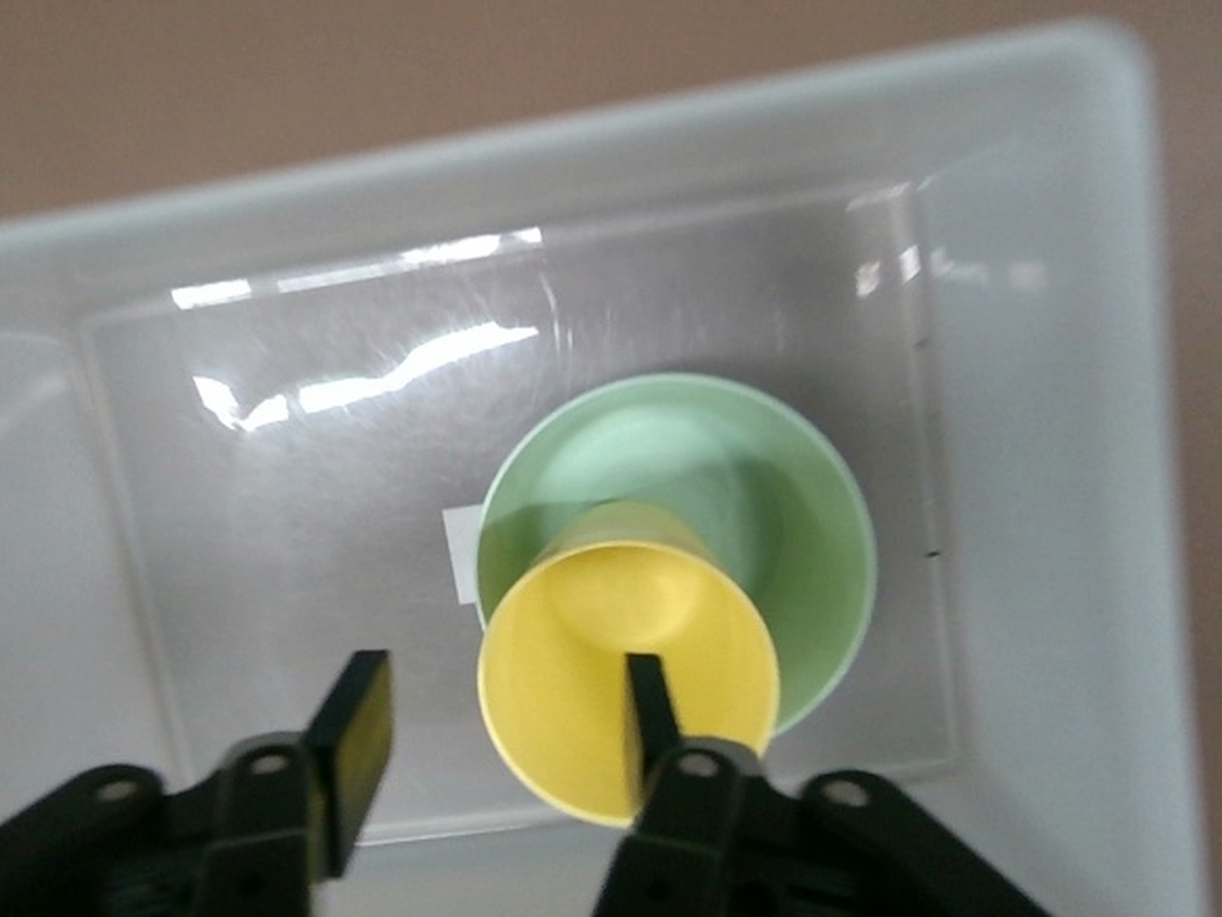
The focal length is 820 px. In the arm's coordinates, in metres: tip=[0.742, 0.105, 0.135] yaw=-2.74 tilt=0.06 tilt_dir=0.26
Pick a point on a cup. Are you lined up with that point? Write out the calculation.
Cup: at (625, 581)
Going straight down, the gripper lands at: (545, 580)
Gap right in the picture ~ 0.028 m
Gap up in the picture ~ -0.004 m
Picture right, in the arm's axes = (cos(yaw), sin(yaw)) = (cos(-2.74), sin(-2.74)) = (-0.920, -0.391)
Picture up, in the arm's axes = (-sin(yaw), cos(yaw)) = (0.391, -0.920)
Move = gap right * picture right + gap up * picture up = 0.028 * (-0.920, -0.391) + (-0.004) * (0.391, -0.920) = (-0.027, -0.007) m
New position = tip + move = (0.742, 0.105) + (-0.027, -0.007) = (0.715, 0.098) m
Distance to move = sqrt((-0.027)**2 + (-0.007)**2) = 0.028 m
Lined up (within 0.02 m)? 0.028 >= 0.02, so no
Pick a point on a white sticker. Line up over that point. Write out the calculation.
White sticker: at (461, 518)
Going straight down, the gripper lands at: (545, 580)
Gap right in the picture ~ -0.031 m
Gap up in the picture ~ 0.017 m
Picture right, in the arm's axes = (cos(yaw), sin(yaw)) = (cos(-2.74), sin(-2.74)) = (-0.920, -0.391)
Picture up, in the arm's axes = (-sin(yaw), cos(yaw)) = (0.391, -0.920)
Move = gap right * picture right + gap up * picture up = -0.031 * (-0.920, -0.391) + 0.017 * (0.391, -0.920) = (0.035, -0.004) m
New position = tip + move = (0.742, 0.105) + (0.035, -0.004) = (0.777, 0.101) m
Distance to move = sqrt(0.035**2 + (-0.004)**2) = 0.035 m
Lined up already (within 0.02 m)? 0.035 >= 0.02, so no
